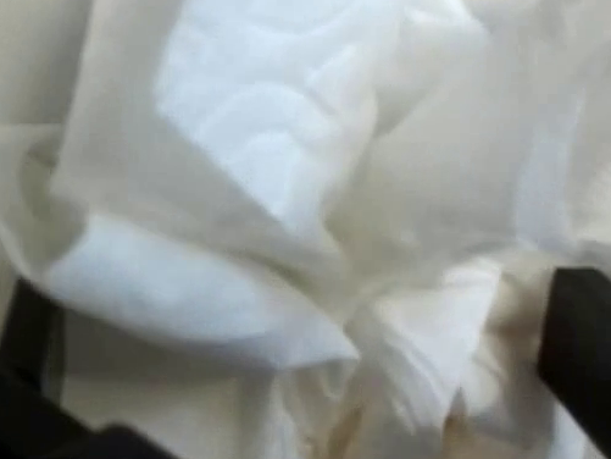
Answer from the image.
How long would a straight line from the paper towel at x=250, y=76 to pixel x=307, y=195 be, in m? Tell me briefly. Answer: distance from the paper towel at x=250, y=76 to pixel x=307, y=195 is roughly 0.022 meters
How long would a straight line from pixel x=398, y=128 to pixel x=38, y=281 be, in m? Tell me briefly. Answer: distance from pixel x=398, y=128 to pixel x=38, y=281 is roughly 0.067 meters
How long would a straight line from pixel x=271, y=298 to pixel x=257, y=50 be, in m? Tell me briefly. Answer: distance from pixel x=271, y=298 to pixel x=257, y=50 is roughly 0.041 meters
